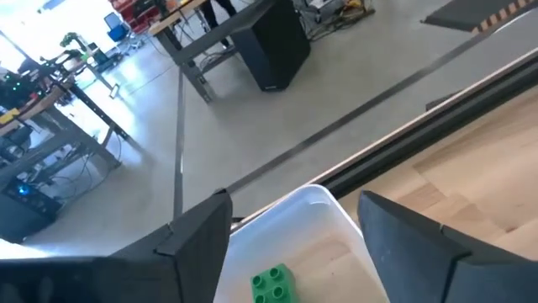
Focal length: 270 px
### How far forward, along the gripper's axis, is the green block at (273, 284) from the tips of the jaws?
Looks like 0.071 m.

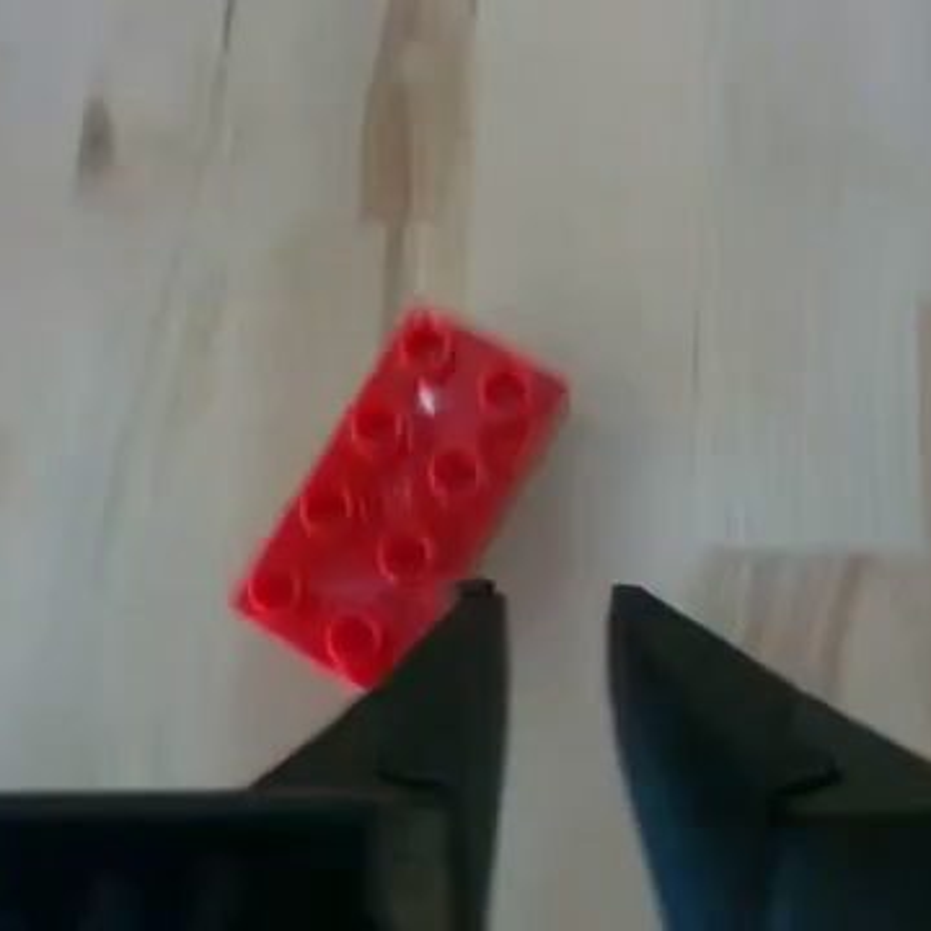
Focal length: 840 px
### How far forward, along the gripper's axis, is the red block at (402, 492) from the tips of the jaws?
Looks like 0.038 m.

